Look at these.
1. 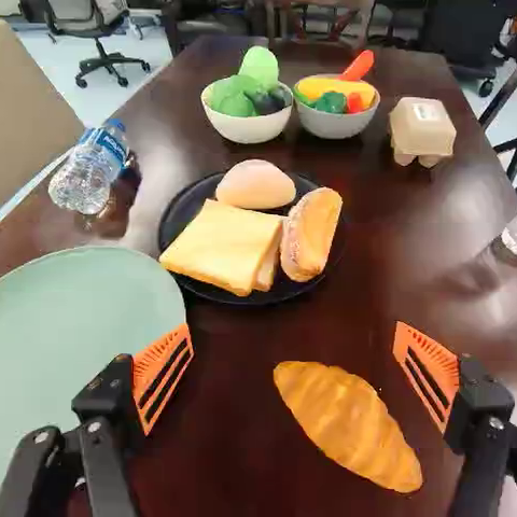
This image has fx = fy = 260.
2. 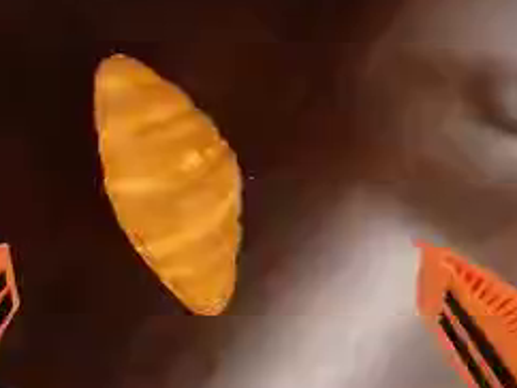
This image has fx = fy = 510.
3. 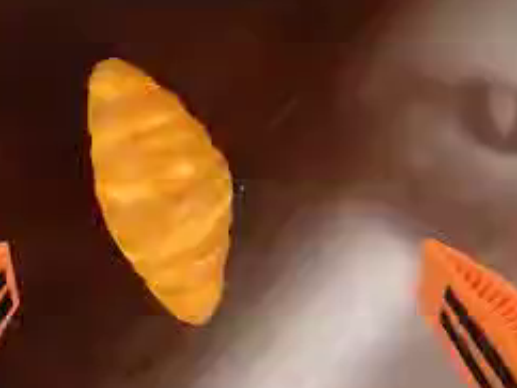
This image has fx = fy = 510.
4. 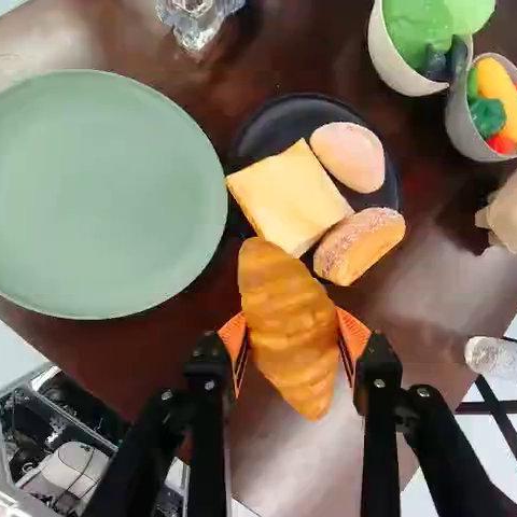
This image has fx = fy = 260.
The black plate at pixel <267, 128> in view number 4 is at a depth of 33.0cm.
